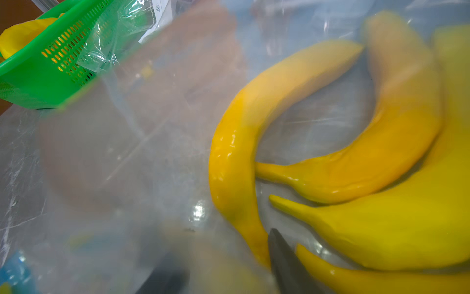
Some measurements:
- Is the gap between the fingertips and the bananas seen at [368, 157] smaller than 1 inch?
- no
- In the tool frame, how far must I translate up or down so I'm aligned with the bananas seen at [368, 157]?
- 3.8 cm up
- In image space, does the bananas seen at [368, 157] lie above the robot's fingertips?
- yes
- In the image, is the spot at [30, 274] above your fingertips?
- no
